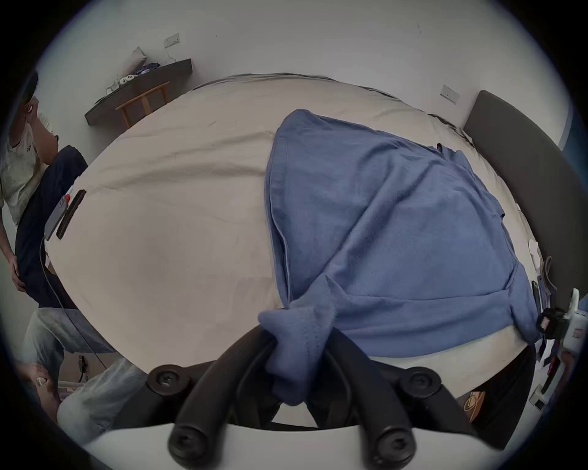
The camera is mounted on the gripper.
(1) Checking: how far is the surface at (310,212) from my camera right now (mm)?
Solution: That's 202 millimetres.
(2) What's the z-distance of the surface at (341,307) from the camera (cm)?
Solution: Approximately 13.0 centimetres.
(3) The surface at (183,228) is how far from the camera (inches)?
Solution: Estimated at 7.1 inches.
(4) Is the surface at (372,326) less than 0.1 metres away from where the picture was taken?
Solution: no
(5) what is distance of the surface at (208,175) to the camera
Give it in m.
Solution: It's about 0.231 metres away.
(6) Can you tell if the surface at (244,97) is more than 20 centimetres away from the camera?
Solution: yes
